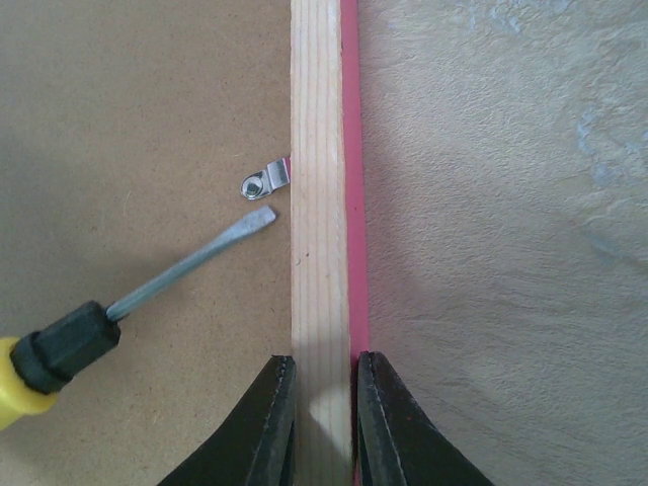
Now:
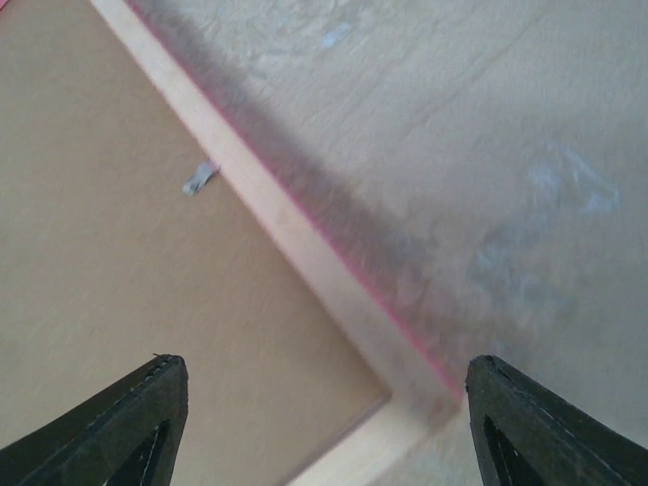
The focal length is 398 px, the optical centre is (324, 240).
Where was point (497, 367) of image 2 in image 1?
on the gripper
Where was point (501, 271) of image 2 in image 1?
out of view
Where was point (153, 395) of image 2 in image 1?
on the gripper
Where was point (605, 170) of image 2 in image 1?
out of view
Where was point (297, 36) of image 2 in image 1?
out of view
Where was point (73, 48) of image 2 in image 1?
out of view
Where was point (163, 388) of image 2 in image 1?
on the gripper
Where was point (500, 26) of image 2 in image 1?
out of view
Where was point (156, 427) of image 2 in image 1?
on the gripper
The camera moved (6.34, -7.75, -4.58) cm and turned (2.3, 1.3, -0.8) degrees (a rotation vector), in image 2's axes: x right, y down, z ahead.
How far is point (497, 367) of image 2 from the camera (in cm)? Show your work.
Match in image 1: it moves with the camera, so can't triangulate
Depth ≈ 8.2 cm
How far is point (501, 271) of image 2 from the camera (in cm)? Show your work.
Match in image 1: out of view, so can't triangulate
Depth ≈ 13.4 cm
